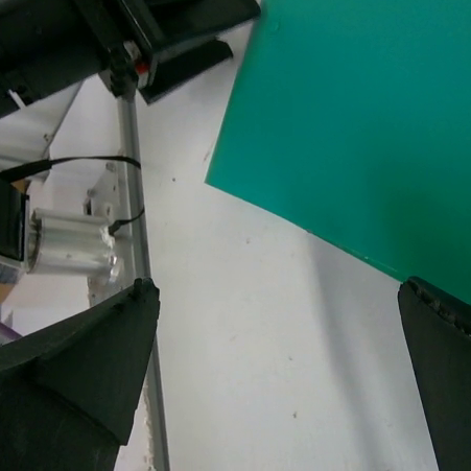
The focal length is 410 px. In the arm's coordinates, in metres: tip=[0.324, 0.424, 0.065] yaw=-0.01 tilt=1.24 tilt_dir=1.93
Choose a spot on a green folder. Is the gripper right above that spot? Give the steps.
Green folder: pixel (420, 113)
Going straight down, the gripper lands at: (390, 295)
Gap right in the picture ≈ 0.029 m
Gap up in the picture ≈ 0.082 m
Picture right, in the arm's axes = (cos(yaw), sin(yaw)) = (cos(-0.01), sin(-0.01)) = (1.000, -0.010)
Picture up, in the arm's axes = (-sin(yaw), cos(yaw)) = (0.010, 1.000)
Move = gap right * picture right + gap up * picture up = 0.029 * (1.000, -0.010) + 0.082 * (0.010, 1.000) = (0.030, 0.082) m
Target = tip + move = (0.324, 0.424) + (0.030, 0.082) = (0.354, 0.506) m
Length of the move = sqrt(0.030^2 + 0.082^2) = 0.087 m
Lined up (within 0.02 m)? 0.087 >= 0.02, so no
